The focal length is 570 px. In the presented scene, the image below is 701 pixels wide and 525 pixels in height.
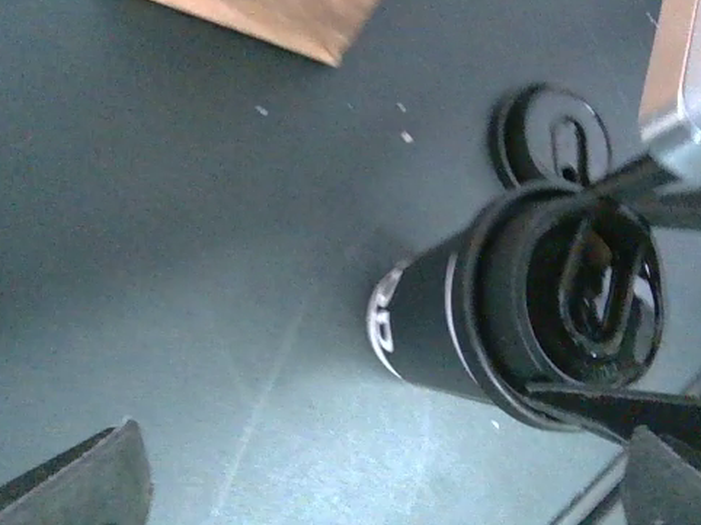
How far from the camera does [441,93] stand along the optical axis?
1.070 ft

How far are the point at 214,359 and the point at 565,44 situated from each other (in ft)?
0.985

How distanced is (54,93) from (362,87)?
5.78 inches

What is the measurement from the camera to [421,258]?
0.795ft

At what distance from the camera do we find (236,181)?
0.273 metres

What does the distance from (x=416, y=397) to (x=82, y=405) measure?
15.2 cm

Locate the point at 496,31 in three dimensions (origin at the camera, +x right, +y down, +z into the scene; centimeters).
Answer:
(9.1, -14.4, 35.0)

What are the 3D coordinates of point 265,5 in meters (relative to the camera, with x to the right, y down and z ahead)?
(-0.039, -0.120, 0.267)

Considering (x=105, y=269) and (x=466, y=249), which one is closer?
(x=466, y=249)

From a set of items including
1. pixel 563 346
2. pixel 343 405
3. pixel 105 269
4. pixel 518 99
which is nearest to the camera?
pixel 563 346

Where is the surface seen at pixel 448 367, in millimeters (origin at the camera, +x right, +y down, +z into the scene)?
(36, 38, 207)

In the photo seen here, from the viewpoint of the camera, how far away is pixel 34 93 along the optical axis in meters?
0.247

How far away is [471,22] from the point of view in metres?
0.344

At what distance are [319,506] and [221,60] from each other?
21.6 centimetres

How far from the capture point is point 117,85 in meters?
0.260

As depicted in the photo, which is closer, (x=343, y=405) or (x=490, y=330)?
(x=490, y=330)

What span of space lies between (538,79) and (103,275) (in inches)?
10.98

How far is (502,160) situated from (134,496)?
0.281m

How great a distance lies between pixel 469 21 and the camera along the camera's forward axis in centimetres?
34.3

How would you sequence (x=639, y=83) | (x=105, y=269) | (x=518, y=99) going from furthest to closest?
(x=639, y=83)
(x=518, y=99)
(x=105, y=269)

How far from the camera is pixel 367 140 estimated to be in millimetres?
303

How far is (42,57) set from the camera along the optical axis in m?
0.250
